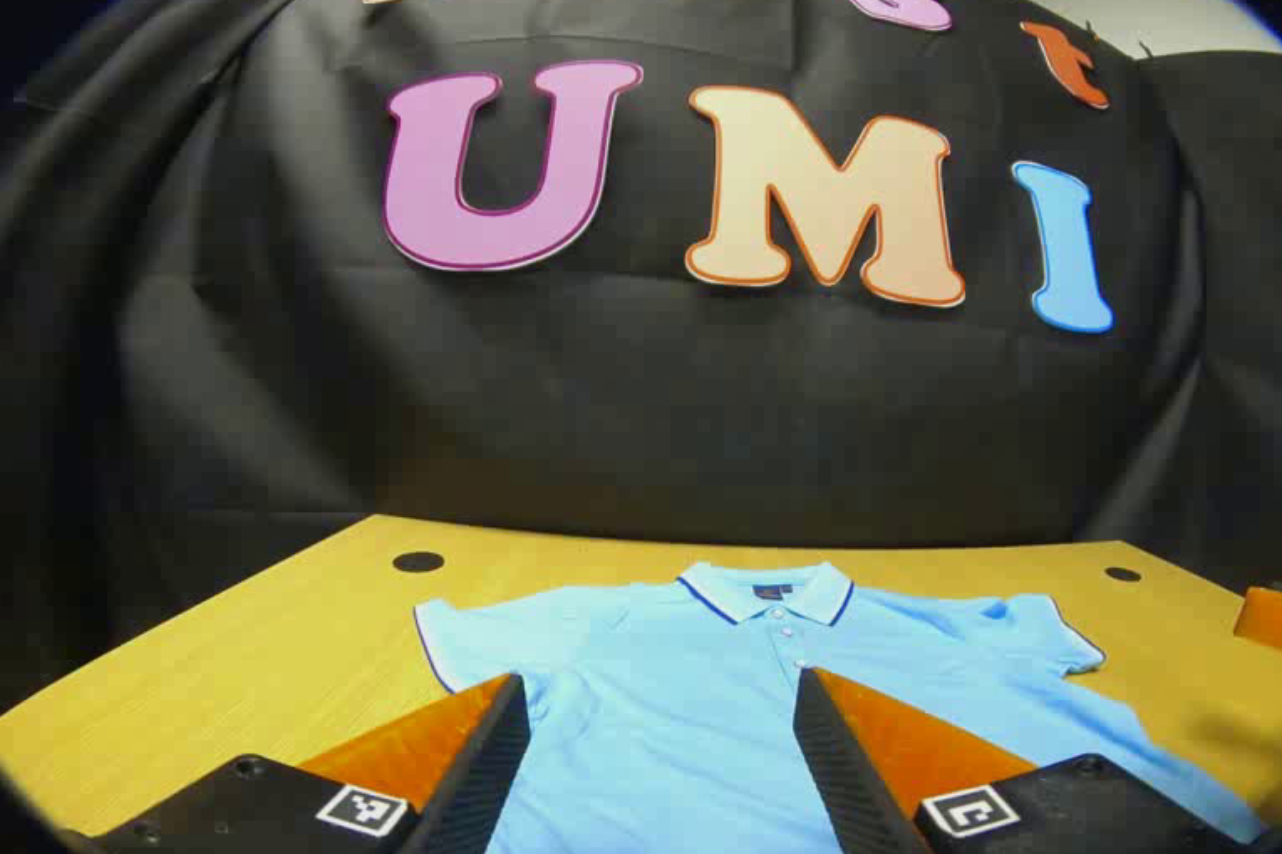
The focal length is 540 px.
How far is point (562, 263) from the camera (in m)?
0.529
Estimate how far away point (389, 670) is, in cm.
30.0
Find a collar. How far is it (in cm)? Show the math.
Pixel: (718, 585)
Edge pixels: (692, 591), (850, 593)
Apparent span = √((850 - 692)² + (593 - 591)²) = 158 px
Actual span ≈ 14.3 cm
Distance = focal length · actual span / apparent span = 540 · 14.3 / 158 = 48.9 cm
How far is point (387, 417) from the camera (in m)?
0.574
